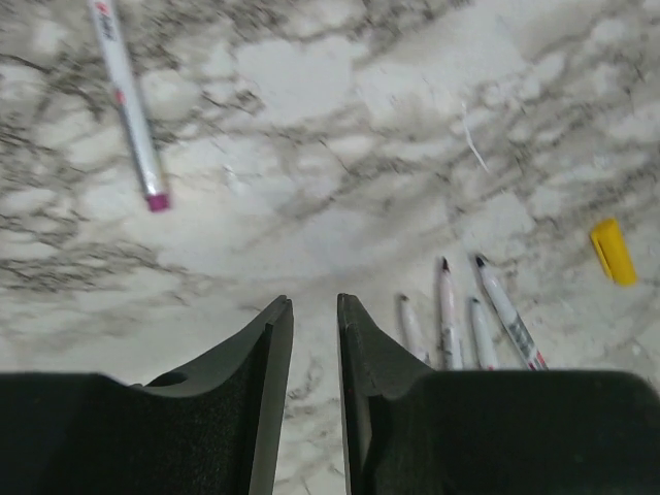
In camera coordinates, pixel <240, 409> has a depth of 2.6in.
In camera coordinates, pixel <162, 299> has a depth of 7.8in.
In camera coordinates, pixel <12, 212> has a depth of 7.1in.
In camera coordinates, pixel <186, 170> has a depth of 7.6in.
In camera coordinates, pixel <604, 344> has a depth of 9.8in.
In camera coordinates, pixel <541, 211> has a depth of 9.0in.
